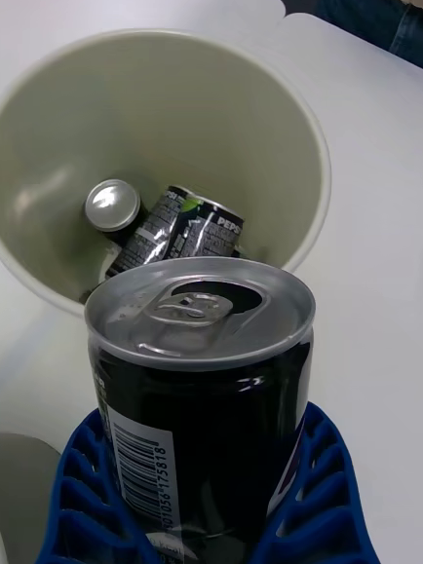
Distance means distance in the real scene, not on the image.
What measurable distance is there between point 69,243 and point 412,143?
47.3cm

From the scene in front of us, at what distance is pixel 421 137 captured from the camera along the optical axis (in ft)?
1.739

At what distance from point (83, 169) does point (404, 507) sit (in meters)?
0.438

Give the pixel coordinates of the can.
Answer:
(206, 394)

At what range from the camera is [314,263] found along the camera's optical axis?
456 mm

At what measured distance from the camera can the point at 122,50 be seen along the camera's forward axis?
0.257 meters

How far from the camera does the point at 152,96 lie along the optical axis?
0.955ft

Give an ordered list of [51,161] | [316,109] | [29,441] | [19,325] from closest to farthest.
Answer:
[51,161] → [29,441] → [19,325] → [316,109]

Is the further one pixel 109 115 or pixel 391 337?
pixel 391 337

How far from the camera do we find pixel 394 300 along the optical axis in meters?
0.447

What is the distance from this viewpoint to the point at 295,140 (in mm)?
258

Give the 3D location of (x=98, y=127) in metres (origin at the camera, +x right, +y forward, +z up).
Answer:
(-0.088, 0.298, 0.122)

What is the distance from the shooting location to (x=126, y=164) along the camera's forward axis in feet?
1.128

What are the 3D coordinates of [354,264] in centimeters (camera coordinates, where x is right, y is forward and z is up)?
(17.1, 45.9, 2.1)

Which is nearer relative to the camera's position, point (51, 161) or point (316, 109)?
point (51, 161)

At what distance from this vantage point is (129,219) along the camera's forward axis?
1.133 feet

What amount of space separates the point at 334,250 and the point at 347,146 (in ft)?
0.524

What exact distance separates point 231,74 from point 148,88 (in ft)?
0.210
